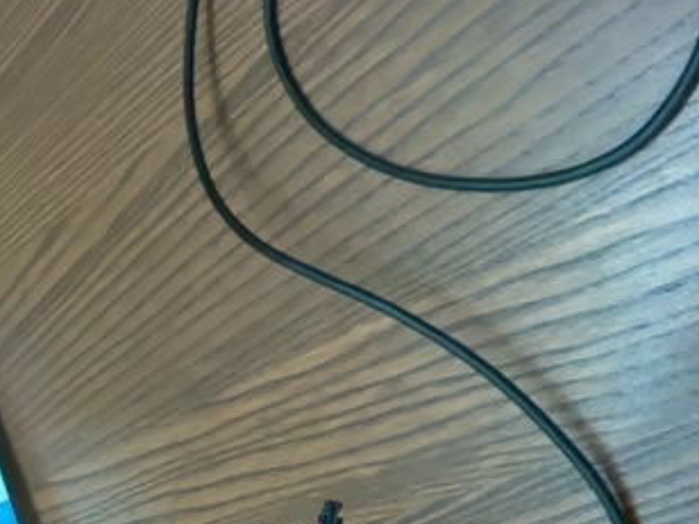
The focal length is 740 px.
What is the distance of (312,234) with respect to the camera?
0.30 m

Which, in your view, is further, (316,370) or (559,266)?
(316,370)

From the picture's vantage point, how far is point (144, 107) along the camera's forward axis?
1.140 feet

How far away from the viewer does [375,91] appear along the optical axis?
0.28m

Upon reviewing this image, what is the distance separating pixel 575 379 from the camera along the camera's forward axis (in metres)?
0.25

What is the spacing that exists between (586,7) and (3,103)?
0.31 meters

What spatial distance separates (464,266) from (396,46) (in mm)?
85

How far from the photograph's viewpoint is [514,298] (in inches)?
10.12

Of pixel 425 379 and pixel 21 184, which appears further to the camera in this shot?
pixel 21 184

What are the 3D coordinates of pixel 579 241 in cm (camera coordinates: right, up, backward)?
(7.5, 0.6, -24.5)

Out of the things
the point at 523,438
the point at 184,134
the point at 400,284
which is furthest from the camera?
the point at 184,134

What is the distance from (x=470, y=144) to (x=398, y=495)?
0.14m

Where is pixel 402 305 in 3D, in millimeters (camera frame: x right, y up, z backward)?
(20, -17, -279)

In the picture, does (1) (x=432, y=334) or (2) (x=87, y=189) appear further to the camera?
(2) (x=87, y=189)

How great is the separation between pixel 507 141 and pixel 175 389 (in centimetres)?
19.0

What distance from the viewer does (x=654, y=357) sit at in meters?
0.23

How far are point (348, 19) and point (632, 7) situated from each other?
103 mm

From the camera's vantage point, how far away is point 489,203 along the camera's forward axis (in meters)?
0.26

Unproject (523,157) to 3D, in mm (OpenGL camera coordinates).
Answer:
(58, 35, -254)

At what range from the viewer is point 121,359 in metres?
0.36

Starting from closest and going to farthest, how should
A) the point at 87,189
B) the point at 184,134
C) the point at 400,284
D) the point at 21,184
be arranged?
the point at 400,284
the point at 184,134
the point at 87,189
the point at 21,184

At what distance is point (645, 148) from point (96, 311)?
0.874 ft

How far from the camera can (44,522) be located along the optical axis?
15.87 inches
